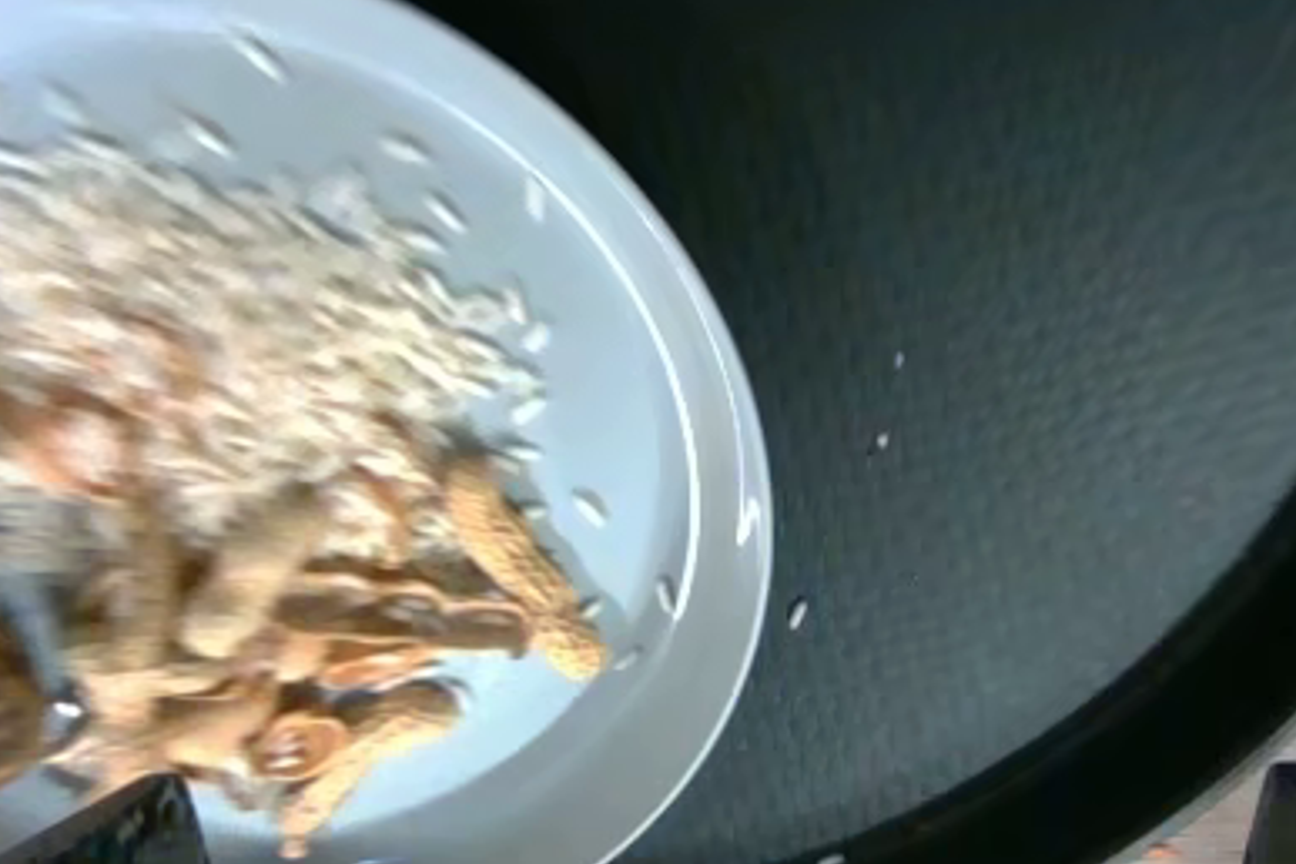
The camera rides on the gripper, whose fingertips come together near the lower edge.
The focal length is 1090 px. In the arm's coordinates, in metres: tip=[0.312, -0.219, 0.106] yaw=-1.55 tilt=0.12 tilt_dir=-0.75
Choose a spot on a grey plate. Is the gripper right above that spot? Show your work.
Grey plate: pixel (98, 5)
Spot straight below the gripper: (685, 436)
Error right in the picture ≈ -0.083 m
Error up in the picture ≈ 0.068 m
Picture right, in the arm's axes = (cos(yaw), sin(yaw)) = (cos(-1.55), sin(-1.55)) = (0.021, -1.000)
Picture up, in the arm's axes = (-sin(yaw), cos(yaw)) = (1.000, 0.021)
Move = error right × picture right + error up × picture up = -0.083 × (0.021, -1.000) + 0.068 × (1.000, 0.021) = (0.066, 0.084) m
Target = tip + move = (0.312, -0.219) + (0.066, 0.084) = (0.378, -0.135) m
Length of the move = √(0.066² + 0.084²) = 0.107 m
Lined up (within 0.02 m)? 0.107 ≥ 0.02, so no
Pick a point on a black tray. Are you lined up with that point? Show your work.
Black tray: pixel (1130, 138)
Spot straight below the gripper: (685, 436)
Error right in the picture ≈ 0.075 m
Error up in the picture ≈ 0.048 m
Picture right, in the arm's axes = (cos(yaw), sin(yaw)) = (cos(-1.55), sin(-1.55)) = (0.021, -1.000)
Picture up, in the arm's axes = (-sin(yaw), cos(yaw)) = (1.000, 0.021)
Move = error right × picture right + error up × picture up = 0.075 × (0.021, -1.000) + 0.048 × (1.000, 0.021) = (0.050, -0.074) m
Target = tip + move = (0.312, -0.219) + (0.050, -0.074) = (0.362, -0.293) m
Length of the move = √(0.050² + (-0.074)²) = 0.089 m
Lined up (within 0.02 m)? 0.089 ≥ 0.02, so no
